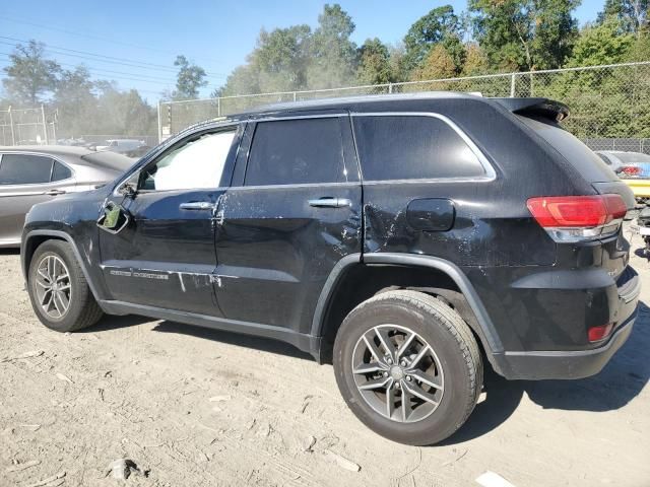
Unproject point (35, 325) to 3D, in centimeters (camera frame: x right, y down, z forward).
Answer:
(-260, 73, 488)

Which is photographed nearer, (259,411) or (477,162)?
(477,162)

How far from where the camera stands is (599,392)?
140 inches

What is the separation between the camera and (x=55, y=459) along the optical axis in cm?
281

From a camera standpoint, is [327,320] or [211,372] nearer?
[327,320]

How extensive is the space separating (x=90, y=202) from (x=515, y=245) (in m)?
3.25

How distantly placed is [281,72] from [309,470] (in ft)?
194

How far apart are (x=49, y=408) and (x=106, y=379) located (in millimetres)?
459

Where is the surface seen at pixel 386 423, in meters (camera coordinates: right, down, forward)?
(0.34, 0.98, 2.97)

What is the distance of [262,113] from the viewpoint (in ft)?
11.9

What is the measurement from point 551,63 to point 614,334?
5177cm

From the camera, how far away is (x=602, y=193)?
2688mm

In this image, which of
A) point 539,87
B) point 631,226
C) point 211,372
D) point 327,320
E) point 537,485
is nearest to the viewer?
point 537,485

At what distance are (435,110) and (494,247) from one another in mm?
844

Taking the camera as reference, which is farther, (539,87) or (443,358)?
(539,87)

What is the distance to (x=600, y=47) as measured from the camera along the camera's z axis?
41344mm

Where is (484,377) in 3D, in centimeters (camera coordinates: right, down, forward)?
(110, 93, 375)

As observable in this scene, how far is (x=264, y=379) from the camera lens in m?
3.76

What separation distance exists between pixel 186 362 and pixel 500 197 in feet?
8.54

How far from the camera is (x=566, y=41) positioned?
46844 mm

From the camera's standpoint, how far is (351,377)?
3.07 metres

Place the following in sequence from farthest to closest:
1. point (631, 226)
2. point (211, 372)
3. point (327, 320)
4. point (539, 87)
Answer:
point (539, 87) > point (631, 226) > point (211, 372) > point (327, 320)

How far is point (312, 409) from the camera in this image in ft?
11.0
